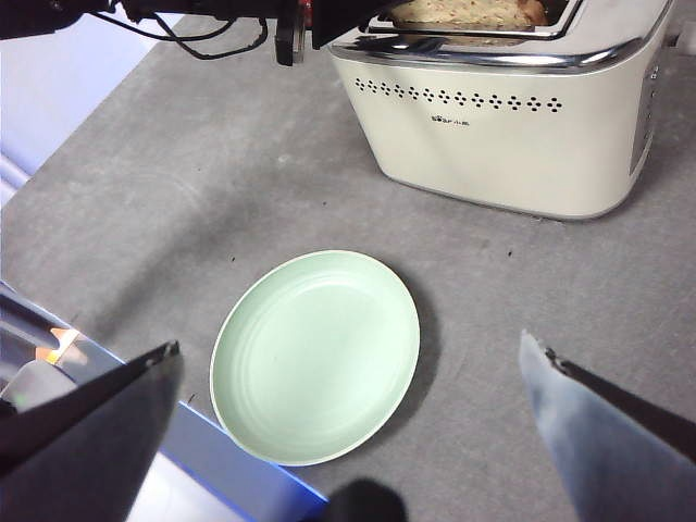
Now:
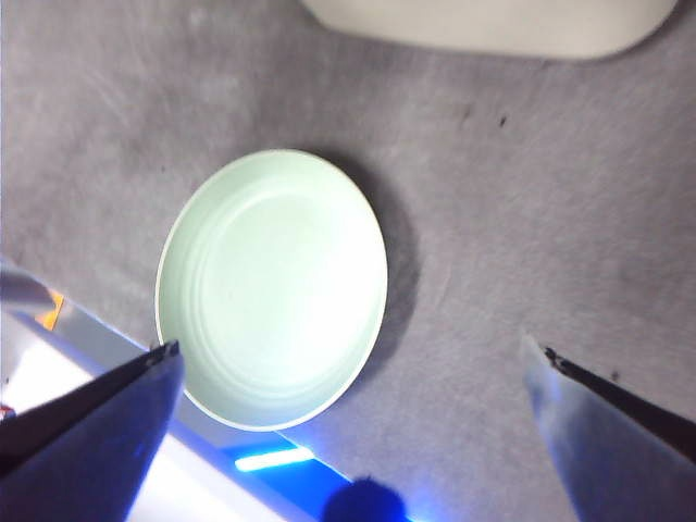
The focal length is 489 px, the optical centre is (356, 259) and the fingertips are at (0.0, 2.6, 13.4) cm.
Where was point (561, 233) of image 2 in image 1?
[551, 332]
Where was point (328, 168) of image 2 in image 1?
[378, 265]
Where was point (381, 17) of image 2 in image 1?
[428, 176]
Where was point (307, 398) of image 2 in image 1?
[331, 445]
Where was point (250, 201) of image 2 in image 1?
[306, 288]
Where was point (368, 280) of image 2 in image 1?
[401, 351]
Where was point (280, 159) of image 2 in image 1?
[340, 257]
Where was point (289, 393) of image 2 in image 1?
[318, 440]
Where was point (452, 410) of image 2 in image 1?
[460, 462]
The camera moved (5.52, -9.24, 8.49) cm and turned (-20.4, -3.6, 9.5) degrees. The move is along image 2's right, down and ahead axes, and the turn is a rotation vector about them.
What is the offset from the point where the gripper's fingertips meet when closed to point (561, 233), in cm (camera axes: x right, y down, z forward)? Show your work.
Same point in image 1: (551, 332)
Lens distortion: small
Without the rotation = (551, 332) rotated by (20.4, 3.6, -9.5) degrees = (588, 118)
Shift in y = 118 − 233 = -115 px
Pixels from centre = 118 − 259 = -141 px
Depth = (focal length × move down − pixels from centre × move ahead) / shift = (489 × (-9.24) − (-141) × 8.49) / (-115) = (-4518.36 − (-1197.09)) / (-115) = -3321.27 / (-115) = 28.9 cm
Right of the camera = (x − centre x) × depth / focal length = (561 − 356) × 28.9 / 489 = 12.1 cm
Down from the camera = (y − centre y) × depth / focal length = (233 − 259) × 28.9 / 489 = -1.5 cm
From the fingertips = (right, down, depth) − fingertips = (12.1, -1.5, 28.9) − (0.0, 2.6, 13.4) = (12.1, -4.1, 15.5) cm
Between the fingers? no
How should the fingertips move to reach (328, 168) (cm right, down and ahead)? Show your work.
Same point in image 1: (378, 265)
Lens distortion: small
Without the rotation = (378, 265) rotated by (20.4, 3.6, -9.5) degrees = (397, 77)
Shift in y = 77 − 168 = -91 px
Pixels from centre = 77 − 259 = -182 px
Depth = (focal length × move down − pixels from centre × move ahead) / shift = (489 × (-9.24) − (-182) × 8.49) / (-91) = (-4518.36 − (-1545.18)) / (-91) = -2973.18 / (-91) = 32.7 cm
Right of the camera = (x − centre x) × depth / focal length = (328 − 356) × 32.7 / 489 = -1.9 cm
Down from the camera = (y − centre y) × depth / focal length = (168 − 259) × 32.7 / 489 = -6.1 cm
From the fingertips = (right, down, depth) − fingertips = (-1.9, -6.1, 32.7) − (0.0, 2.6, 13.4) = (-1.9, -8.7, 19.3) cm
Between the fingers? no
